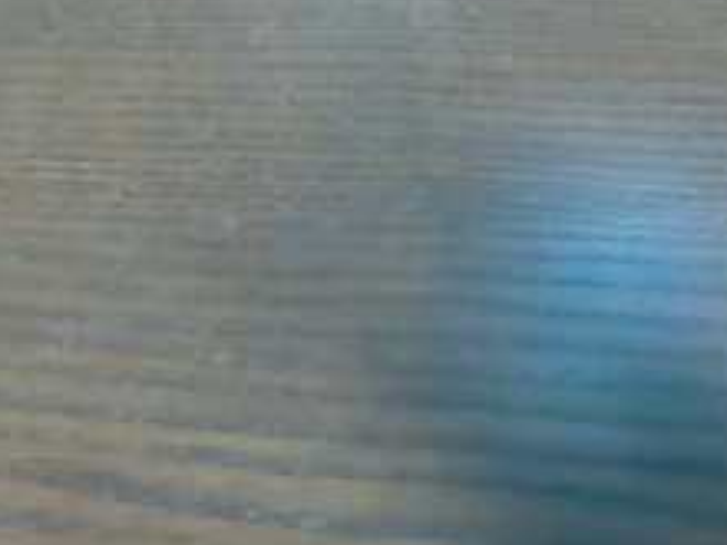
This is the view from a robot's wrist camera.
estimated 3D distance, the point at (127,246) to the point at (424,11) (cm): 9
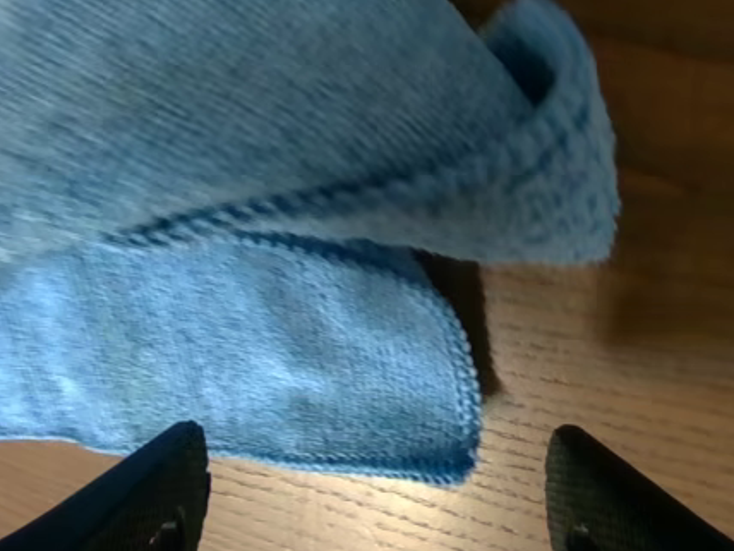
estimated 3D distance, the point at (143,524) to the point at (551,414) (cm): 8
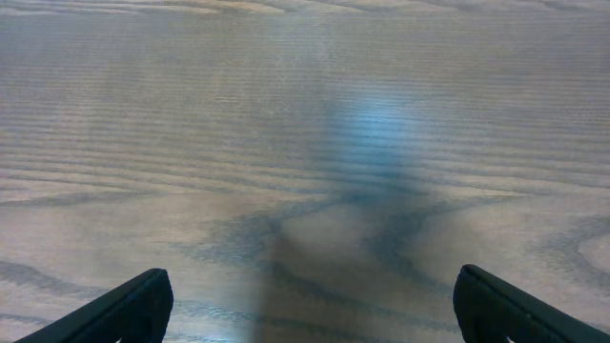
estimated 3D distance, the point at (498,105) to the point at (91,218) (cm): 31
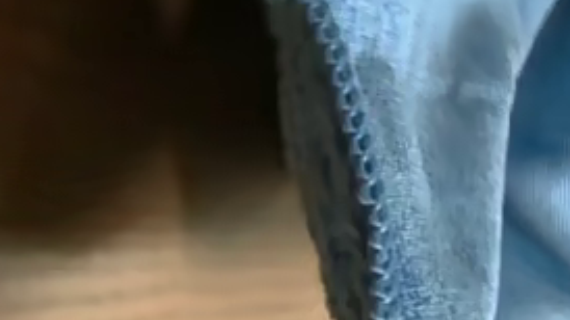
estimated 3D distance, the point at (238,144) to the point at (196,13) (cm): 4
